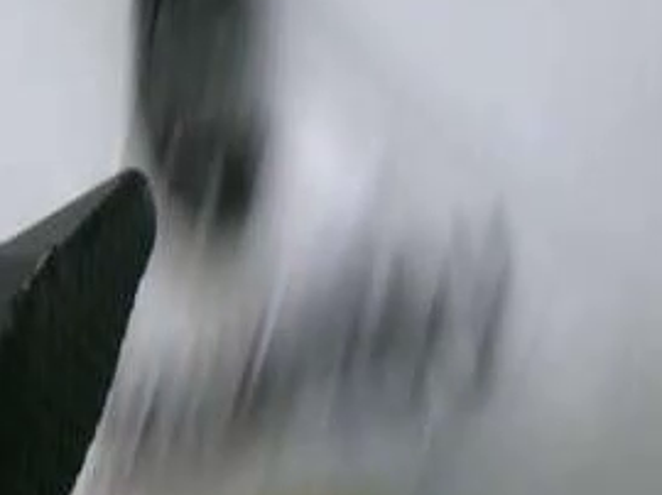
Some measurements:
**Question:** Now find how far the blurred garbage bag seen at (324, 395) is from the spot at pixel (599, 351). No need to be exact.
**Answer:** It comes to 5 inches.

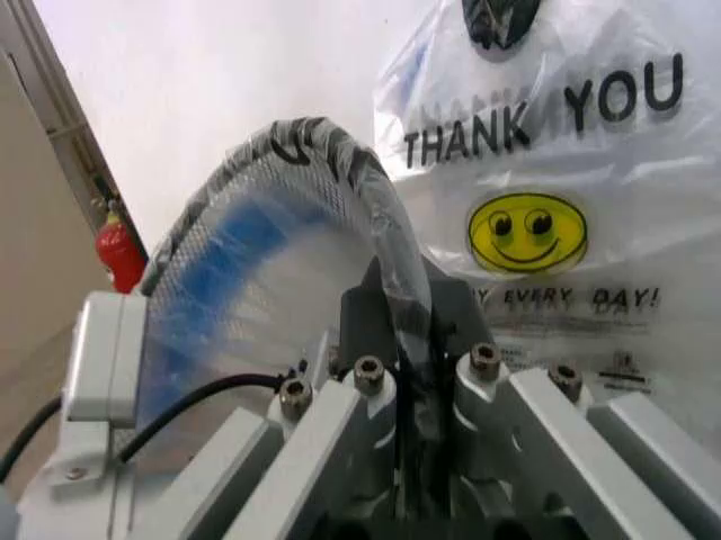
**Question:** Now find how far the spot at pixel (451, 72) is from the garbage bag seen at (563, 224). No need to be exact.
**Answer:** It comes to 6 inches.

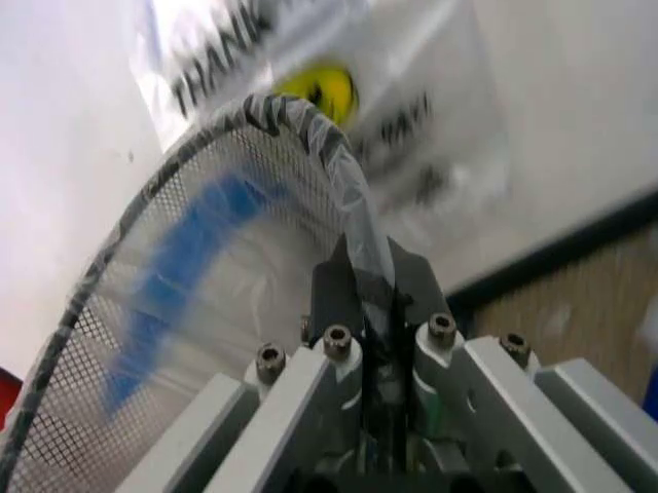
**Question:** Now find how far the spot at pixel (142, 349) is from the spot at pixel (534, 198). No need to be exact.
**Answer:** It comes to 19 inches.

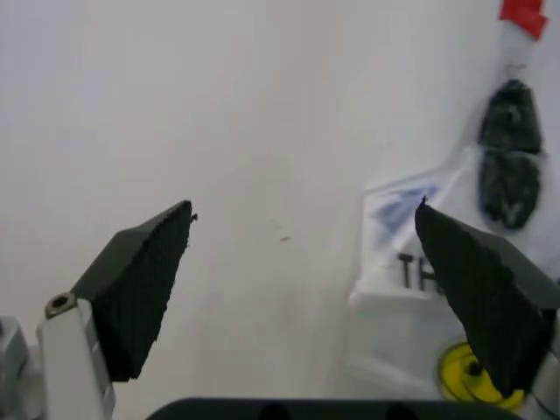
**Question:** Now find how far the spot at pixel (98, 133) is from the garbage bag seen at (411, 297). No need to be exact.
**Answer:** It comes to 15 inches.

